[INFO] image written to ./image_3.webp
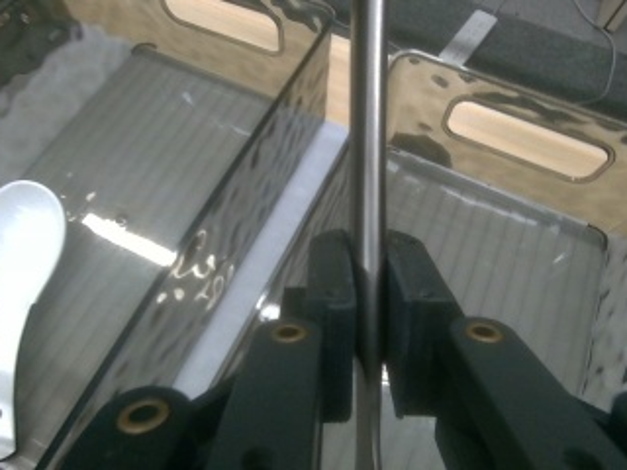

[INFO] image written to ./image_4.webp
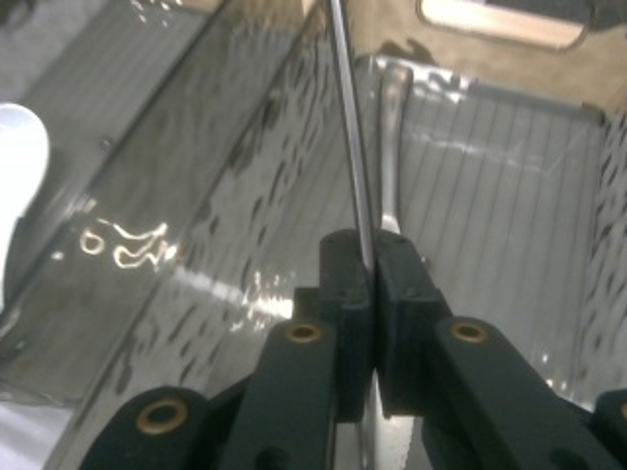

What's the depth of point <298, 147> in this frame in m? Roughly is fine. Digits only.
0.24
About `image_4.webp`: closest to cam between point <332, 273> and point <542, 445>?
point <542, 445>
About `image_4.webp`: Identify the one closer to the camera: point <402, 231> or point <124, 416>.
point <124, 416>
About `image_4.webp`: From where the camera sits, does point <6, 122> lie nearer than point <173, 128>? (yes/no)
No
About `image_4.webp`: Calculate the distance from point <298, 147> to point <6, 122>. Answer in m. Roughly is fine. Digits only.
0.16
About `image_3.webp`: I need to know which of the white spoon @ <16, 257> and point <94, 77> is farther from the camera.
point <94, 77>
